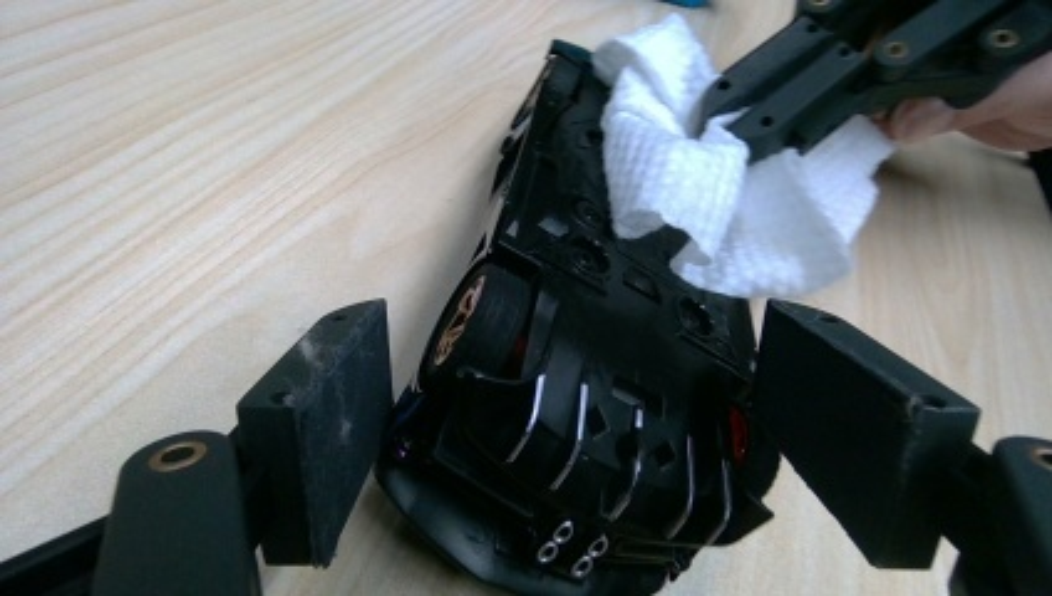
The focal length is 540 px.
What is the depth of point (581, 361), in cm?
8.2
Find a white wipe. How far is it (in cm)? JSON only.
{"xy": [772, 214], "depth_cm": 13.8}
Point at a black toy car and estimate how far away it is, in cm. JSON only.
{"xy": [579, 460], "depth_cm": 7.5}
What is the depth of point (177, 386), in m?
0.110
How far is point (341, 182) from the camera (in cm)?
15.5
